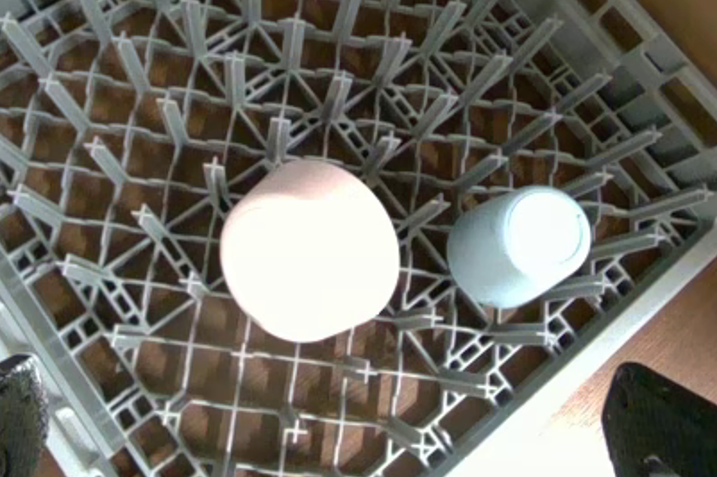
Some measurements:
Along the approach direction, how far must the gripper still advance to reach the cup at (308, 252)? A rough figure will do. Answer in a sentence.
The axial distance from the jaws to the cup at (308, 252) is 0.23 m.
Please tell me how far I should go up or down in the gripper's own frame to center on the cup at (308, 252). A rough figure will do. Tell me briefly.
You'd move 0.12 m down.
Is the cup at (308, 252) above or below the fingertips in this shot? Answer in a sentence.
The cup at (308, 252) appears above the fingertips in the shot.
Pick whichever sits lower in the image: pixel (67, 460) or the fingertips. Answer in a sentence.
In the image, pixel (67, 460) appears lower than the fingertips.
